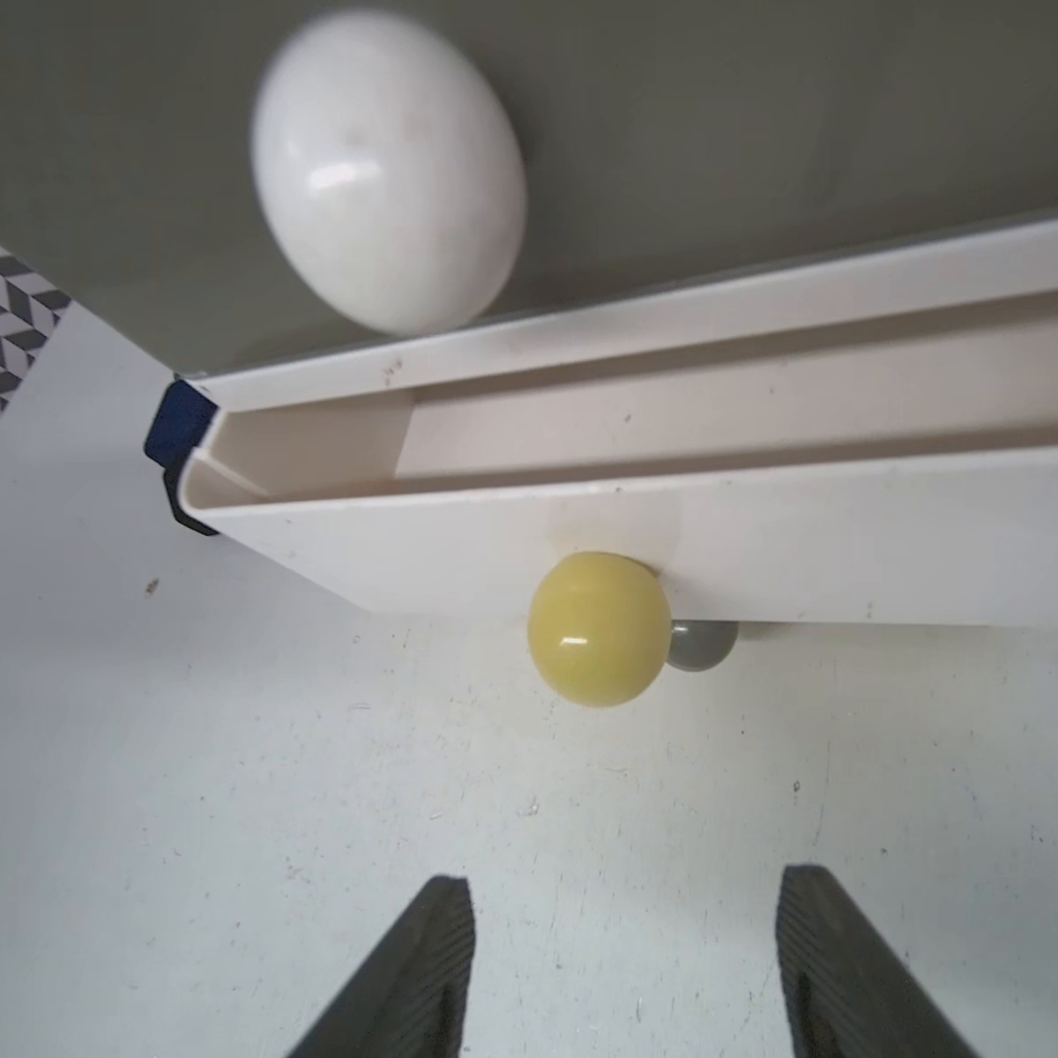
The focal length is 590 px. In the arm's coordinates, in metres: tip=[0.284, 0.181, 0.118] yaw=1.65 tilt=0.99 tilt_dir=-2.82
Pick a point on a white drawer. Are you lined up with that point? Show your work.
White drawer: pixel (795, 550)
Where the gripper would land if lowered straight down: (727, 890)
Gap right in the image ≈ 0.034 m
Gap up in the image ≈ 0.052 m
Image right, in the arm's axes = (cos(yaw), sin(yaw)) = (cos(1.65), sin(1.65)) = (-0.079, 0.997)
Image up, in the arm's axes = (-sin(yaw), cos(yaw)) = (-0.997, -0.079)
Move = gap right · image right + gap up · image up = 0.034 · (-0.079, 0.997) + 0.052 · (-0.997, -0.079) = (-0.055, 0.030) m
New position = tip + move = (0.284, 0.181) + (-0.055, 0.030) = (0.229, 0.211) m
Length of the move = √((-0.055)² + 0.030²) = 0.063 m
Lined up (within 0.02 m)? 0.063 ≥ 0.02, so no
